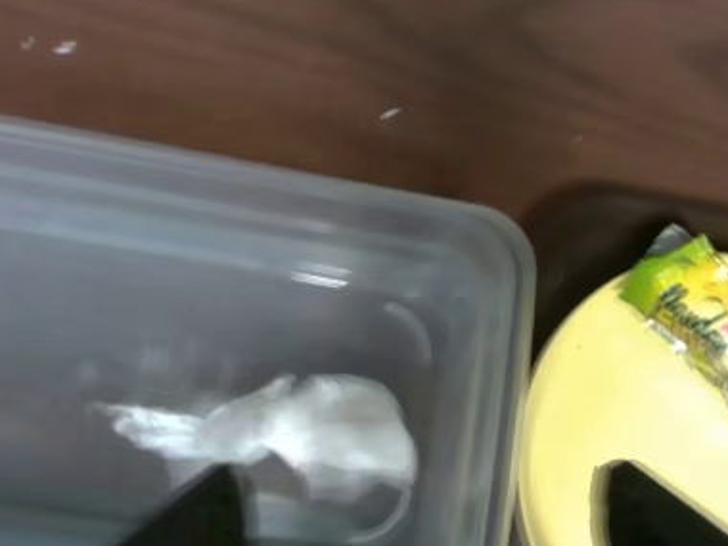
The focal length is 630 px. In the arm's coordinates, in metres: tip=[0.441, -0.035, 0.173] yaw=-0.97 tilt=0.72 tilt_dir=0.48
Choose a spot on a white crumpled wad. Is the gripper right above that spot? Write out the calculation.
White crumpled wad: pixel (311, 437)
Going straight down, the gripper lands at: (372, 458)
Error right in the image ≈ -0.025 m
Error up in the image ≈ 0.008 m
Image right, in the arm's axes = (cos(yaw), sin(yaw)) = (cos(-0.97), sin(-0.97)) = (0.565, -0.825)
Image up, in the arm's axes = (-sin(yaw), cos(yaw)) = (0.825, 0.565)
Move = error right × image right + error up × image up = -0.025 × (0.565, -0.825) + 0.008 × (0.825, 0.565) = (-0.008, 0.025) m
Target = tip + move = (0.441, -0.035) + (-0.008, 0.025) = (0.433, -0.010) m
Distance to move = √((-0.008)² + 0.025²) = 0.026 m
Lined up (within 0.02 m)? 0.026 ≥ 0.02, so no
